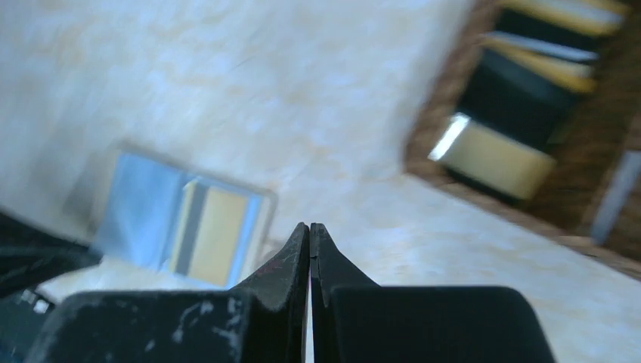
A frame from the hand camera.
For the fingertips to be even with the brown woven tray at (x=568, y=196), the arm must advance 5cm.
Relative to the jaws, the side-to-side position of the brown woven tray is 17cm right.
